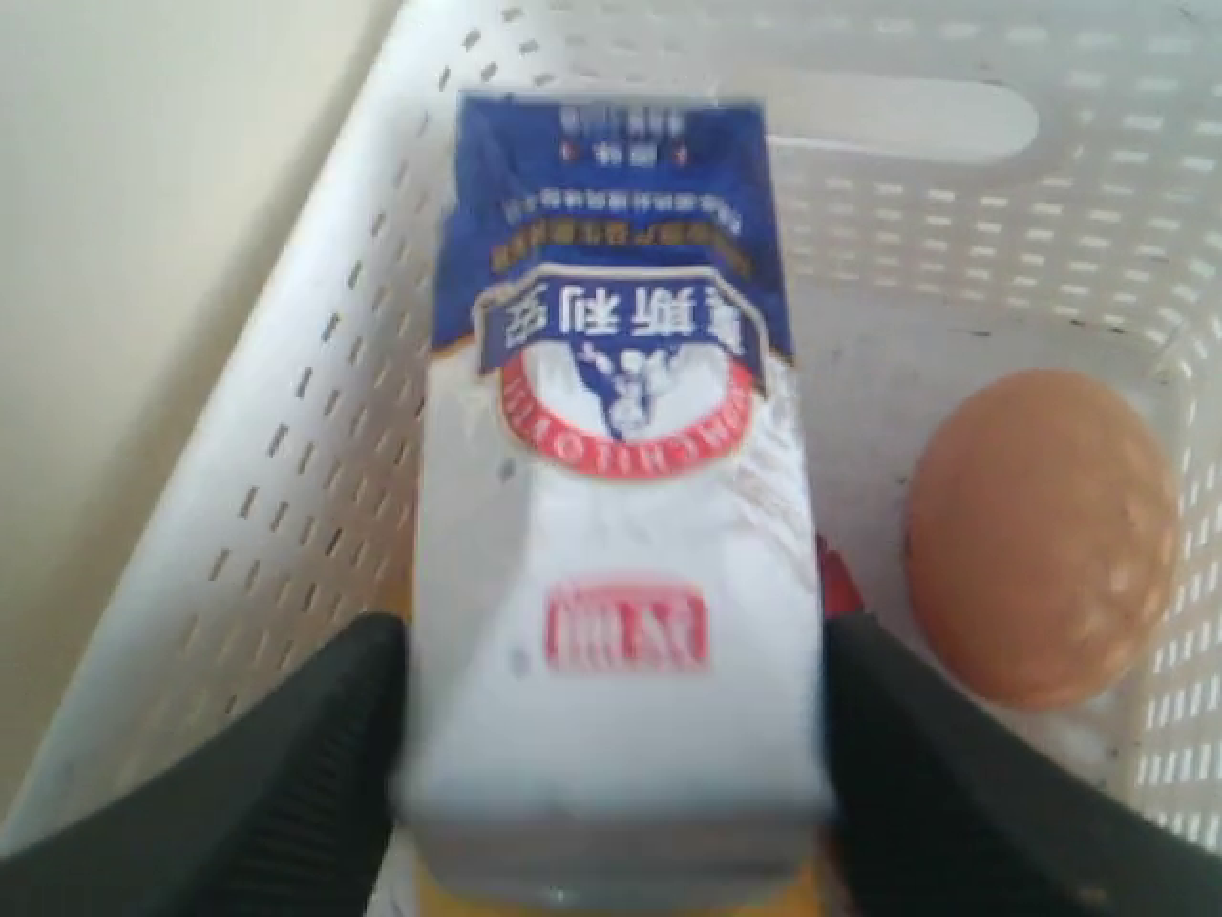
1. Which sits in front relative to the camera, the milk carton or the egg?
The milk carton.
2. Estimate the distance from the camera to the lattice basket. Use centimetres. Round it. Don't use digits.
Fifteen centimetres.
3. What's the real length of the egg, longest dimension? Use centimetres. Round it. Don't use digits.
Six centimetres.
